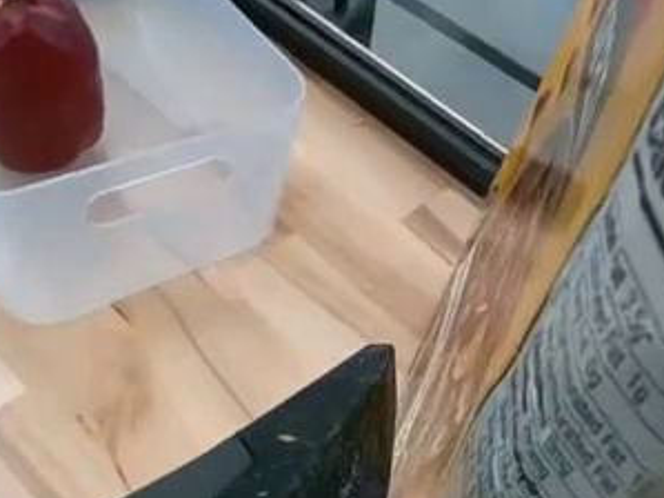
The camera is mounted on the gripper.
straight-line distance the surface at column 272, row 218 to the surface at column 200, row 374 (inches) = 3.2
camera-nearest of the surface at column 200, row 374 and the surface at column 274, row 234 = surface at column 200, row 374
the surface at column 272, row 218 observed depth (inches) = 13.9
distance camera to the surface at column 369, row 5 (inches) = 44.3
